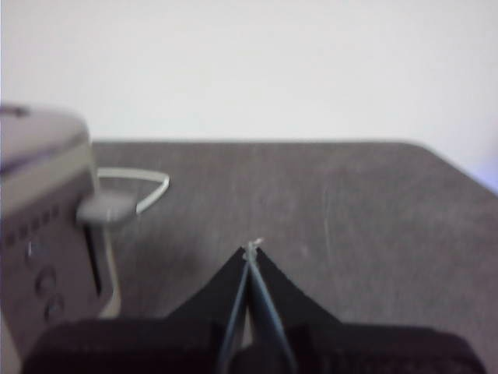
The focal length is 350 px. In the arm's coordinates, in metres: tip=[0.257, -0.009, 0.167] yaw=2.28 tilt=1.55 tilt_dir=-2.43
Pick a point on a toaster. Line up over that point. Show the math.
Toaster: at (42, 226)
Spot straight below the gripper: below the picture
Gap right in the picture ≈ -0.112 m
Gap up in the picture ≈ 0.050 m
Picture right, in the arm's axes = (cos(yaw), sin(yaw)) = (cos(2.28), sin(2.28)) = (-0.651, 0.759)
Picture up, in the arm's axes = (-sin(yaw), cos(yaw)) = (-0.759, -0.651)
Move = gap right × picture right + gap up × picture up = -0.112 × (-0.651, 0.759) + 0.050 × (-0.759, -0.651) = (0.035, -0.118) m
Target = tip + move = (0.257, -0.009) + (0.035, -0.118) = (0.292, -0.127) m
Length of the move = √(0.035² + (-0.118)²) = 0.123 m
Lined up to begin with (within 0.02 m)? 0.123 ≥ 0.02, so no
